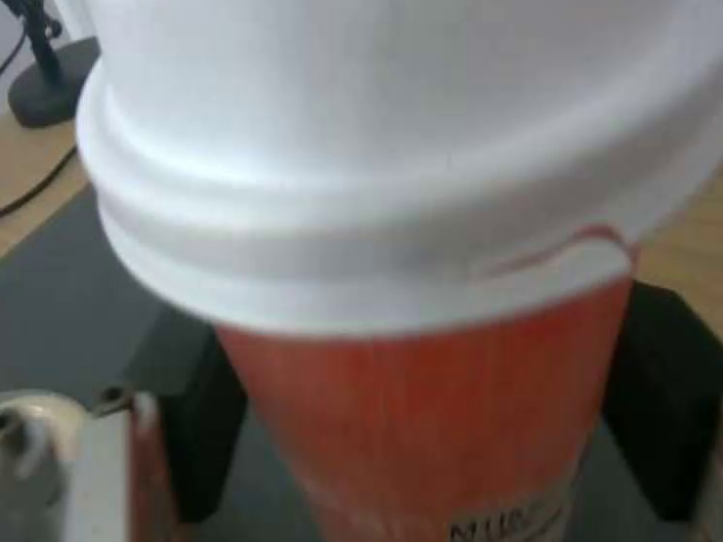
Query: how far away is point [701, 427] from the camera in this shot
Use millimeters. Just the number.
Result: 83
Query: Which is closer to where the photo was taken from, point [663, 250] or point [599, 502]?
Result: point [599, 502]
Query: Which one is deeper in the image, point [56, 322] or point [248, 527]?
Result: point [56, 322]
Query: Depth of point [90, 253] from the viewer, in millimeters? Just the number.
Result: 366
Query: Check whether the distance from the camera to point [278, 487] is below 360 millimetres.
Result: Yes.
